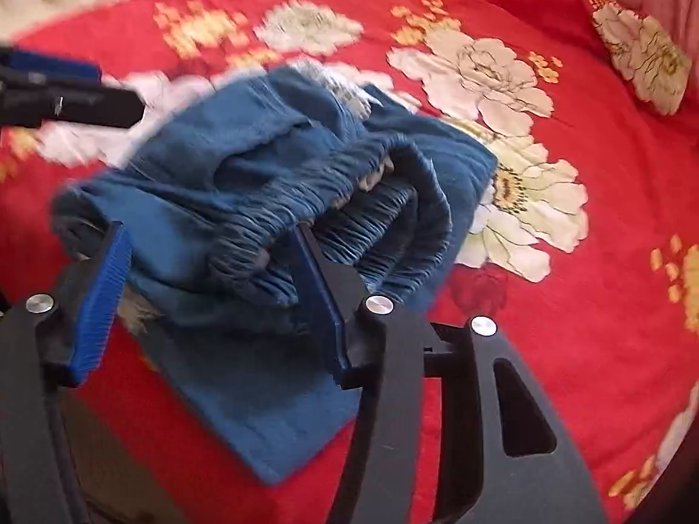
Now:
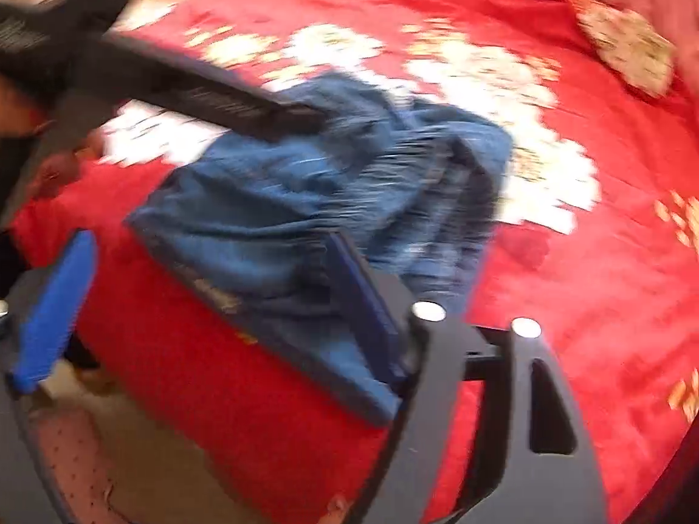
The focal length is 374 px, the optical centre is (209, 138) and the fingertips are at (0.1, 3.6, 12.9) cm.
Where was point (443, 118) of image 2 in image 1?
[398, 129]
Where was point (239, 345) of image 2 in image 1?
[143, 368]
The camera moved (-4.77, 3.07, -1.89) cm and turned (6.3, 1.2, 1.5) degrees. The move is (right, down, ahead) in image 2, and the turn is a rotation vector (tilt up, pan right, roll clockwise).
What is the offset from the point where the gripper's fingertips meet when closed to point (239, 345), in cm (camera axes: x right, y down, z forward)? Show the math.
Match in image 1: (143, 368)
Lens distortion: too large to triangulate
Depth by eye ~ 16.0 cm
Right of the camera ~ 1.4 cm
Down from the camera ~ 10.0 cm
From the fingertips = (right, down, depth) - fingertips = (1.4, 10.0, 16.0) - (0.1, 3.6, 12.9) = (1.3, 6.4, 3.1) cm
Between the fingers? no
